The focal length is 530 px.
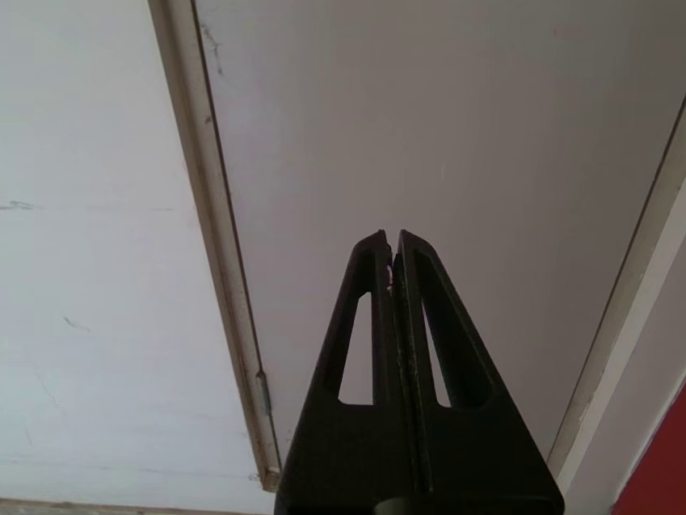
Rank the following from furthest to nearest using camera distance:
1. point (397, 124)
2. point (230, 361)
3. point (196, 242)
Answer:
point (230, 361)
point (196, 242)
point (397, 124)

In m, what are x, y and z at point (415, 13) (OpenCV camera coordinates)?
(0.072, -0.239, 0.524)

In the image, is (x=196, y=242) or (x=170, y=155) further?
(x=196, y=242)

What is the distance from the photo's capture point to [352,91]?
57.7 cm

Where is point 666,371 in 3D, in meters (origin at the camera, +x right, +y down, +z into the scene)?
(0.464, 0.163, 0.746)

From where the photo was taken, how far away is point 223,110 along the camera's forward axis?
1.979 ft

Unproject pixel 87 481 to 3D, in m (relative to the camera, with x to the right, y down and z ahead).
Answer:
(-0.538, 0.473, 1.102)

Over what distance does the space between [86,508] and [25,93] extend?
97.0 cm

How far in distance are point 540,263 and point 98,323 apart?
64.3 centimetres

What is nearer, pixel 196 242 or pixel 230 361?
pixel 196 242

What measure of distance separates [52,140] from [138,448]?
63.7cm

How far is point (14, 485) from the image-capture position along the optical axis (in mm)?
1141

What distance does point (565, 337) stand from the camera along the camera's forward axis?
2.533ft

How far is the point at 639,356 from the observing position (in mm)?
733

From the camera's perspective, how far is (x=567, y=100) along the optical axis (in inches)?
22.18

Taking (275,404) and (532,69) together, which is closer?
(532,69)

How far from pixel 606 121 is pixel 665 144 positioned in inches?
2.98

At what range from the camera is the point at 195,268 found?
70.9 centimetres

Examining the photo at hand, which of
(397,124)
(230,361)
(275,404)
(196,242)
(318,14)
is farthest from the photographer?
(275,404)

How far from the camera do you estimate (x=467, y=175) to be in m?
0.63

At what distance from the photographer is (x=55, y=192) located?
0.66 metres

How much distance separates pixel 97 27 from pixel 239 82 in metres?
0.15

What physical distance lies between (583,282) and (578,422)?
31.2 centimetres
